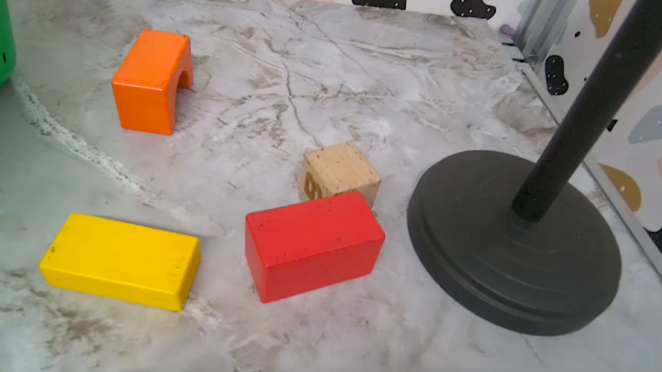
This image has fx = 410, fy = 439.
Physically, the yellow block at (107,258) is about 2.4 in in length.
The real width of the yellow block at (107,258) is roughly 1.3 in.
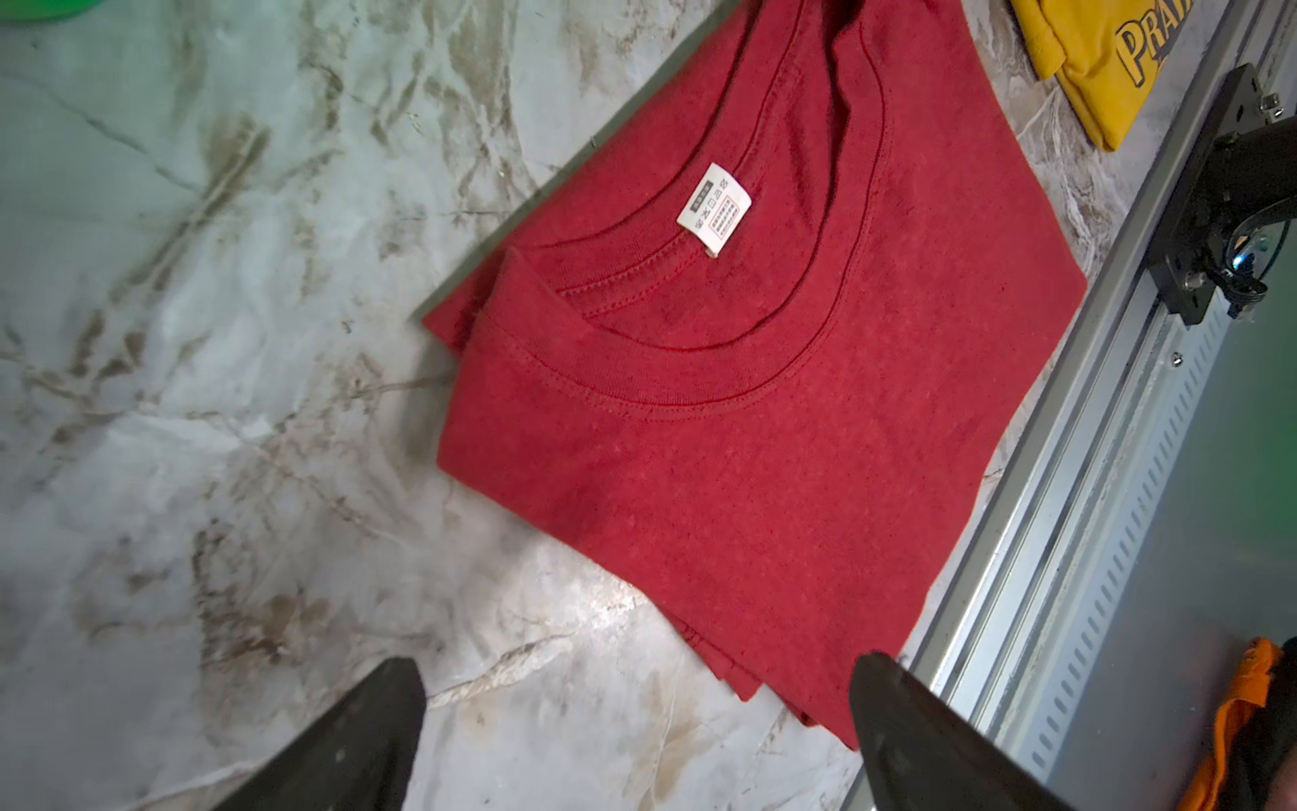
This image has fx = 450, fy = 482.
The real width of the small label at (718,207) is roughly 0.8 in.
